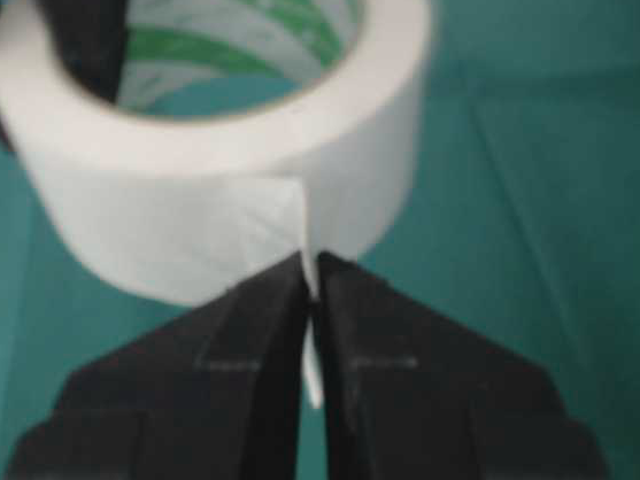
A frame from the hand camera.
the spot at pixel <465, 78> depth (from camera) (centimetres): 42.5
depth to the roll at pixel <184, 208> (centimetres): 13.8
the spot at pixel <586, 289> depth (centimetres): 32.9
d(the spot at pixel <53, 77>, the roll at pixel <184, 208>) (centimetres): 3.6
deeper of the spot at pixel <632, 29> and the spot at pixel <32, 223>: spot at pixel <632, 29>
